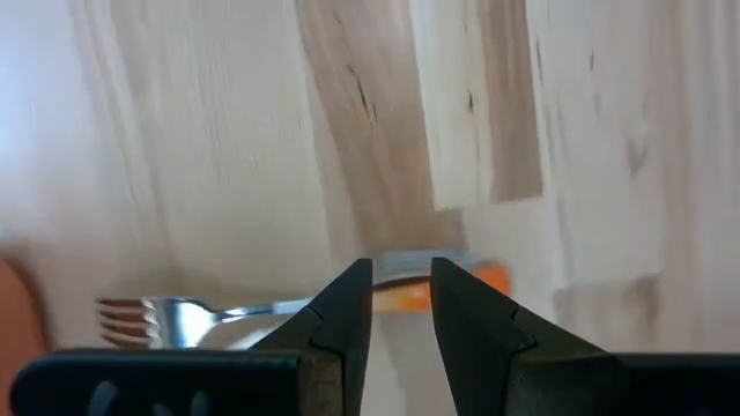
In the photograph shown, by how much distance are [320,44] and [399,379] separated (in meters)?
0.138

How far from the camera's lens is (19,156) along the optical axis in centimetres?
14.8

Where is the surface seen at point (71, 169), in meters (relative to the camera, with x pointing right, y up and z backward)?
(-0.121, 0.017, -0.148)

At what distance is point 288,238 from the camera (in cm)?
15.0

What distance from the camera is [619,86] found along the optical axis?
0.467 ft

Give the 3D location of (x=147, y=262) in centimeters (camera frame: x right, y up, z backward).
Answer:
(-9.2, -2.1, -15.2)

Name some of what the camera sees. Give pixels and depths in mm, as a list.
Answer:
- orange-handled fork (175, 314): 149 mm

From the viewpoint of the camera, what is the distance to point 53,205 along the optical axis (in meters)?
0.150

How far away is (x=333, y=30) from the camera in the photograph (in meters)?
0.142

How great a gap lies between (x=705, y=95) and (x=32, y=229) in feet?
0.891

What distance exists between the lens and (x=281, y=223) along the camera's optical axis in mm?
149

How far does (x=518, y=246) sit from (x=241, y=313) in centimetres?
11.6

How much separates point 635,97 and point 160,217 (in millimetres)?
193

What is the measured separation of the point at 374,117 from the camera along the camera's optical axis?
145mm

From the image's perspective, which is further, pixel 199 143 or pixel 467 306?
pixel 199 143

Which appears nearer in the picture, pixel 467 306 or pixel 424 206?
pixel 467 306

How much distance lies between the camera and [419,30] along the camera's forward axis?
141 millimetres
